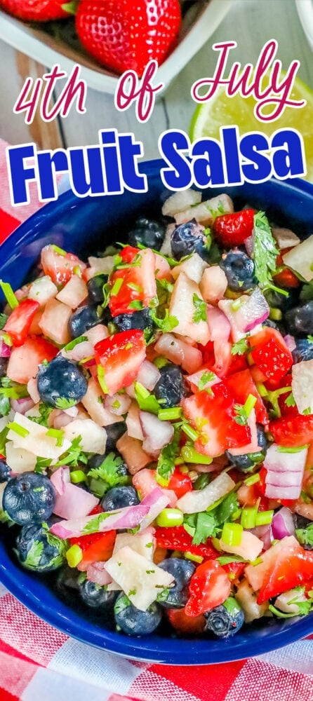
Prompt: Along whichever side is longest, how long is the white jicama cube at (x=189, y=310)? Measure in metres.
Response: The longest measurement of the white jicama cube at (x=189, y=310) is around 0.021 meters.

Prompt: How wide does the white jicama cube at (x=189, y=310) measure? Measure in metres.
Response: In reality, the white jicama cube at (x=189, y=310) is 0.011 meters wide.

Prompt: What would the chopped cilantro at (x=264, y=249) measure tip to tip? Measure in metres.
Response: The real-world length of the chopped cilantro at (x=264, y=249) comes to approximately 0.023 meters.

Prompt: Tell me how long the diced red onion at (x=117, y=517) is, end to end. Measure in metres.
Response: Based on the photo, the length of the diced red onion at (x=117, y=517) is estimated at 0.035 meters.

Prompt: What's the z-distance of the blueberry at (x=61, y=383) from the camera? Measure in metres.
Response: Seen from the camera, the blueberry at (x=61, y=383) lies at a depth of 0.300 meters.

